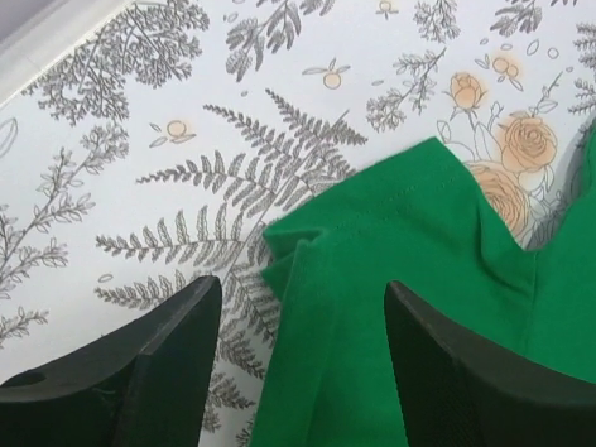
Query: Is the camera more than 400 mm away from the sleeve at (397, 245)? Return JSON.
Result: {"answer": false}
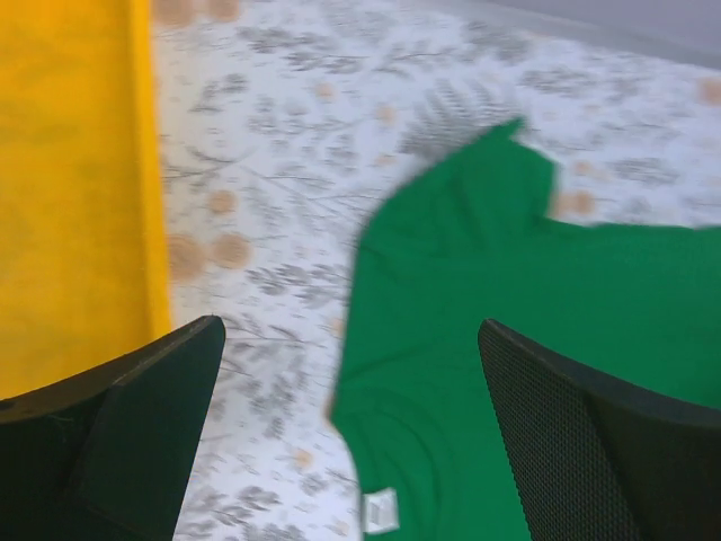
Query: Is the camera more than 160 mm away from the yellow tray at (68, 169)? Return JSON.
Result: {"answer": true}
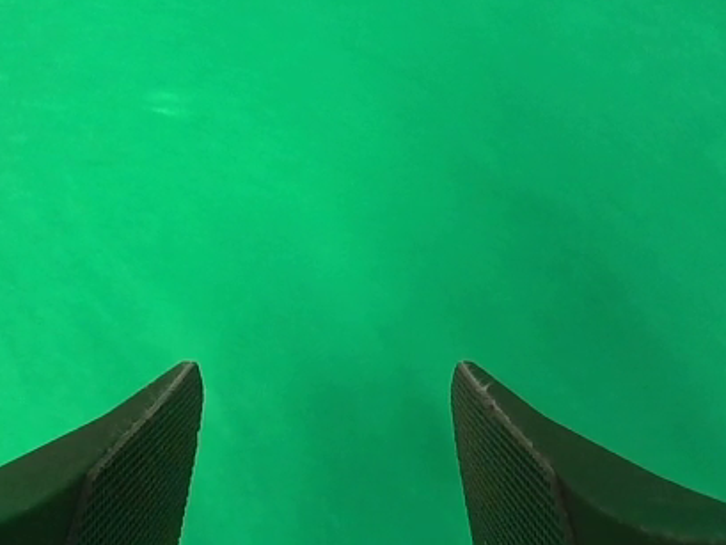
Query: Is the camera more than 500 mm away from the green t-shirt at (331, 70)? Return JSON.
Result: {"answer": false}
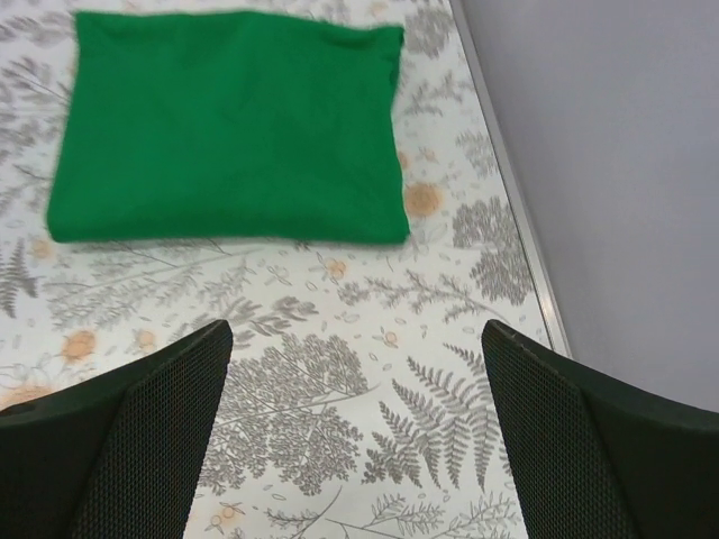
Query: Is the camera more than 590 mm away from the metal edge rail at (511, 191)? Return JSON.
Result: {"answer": false}
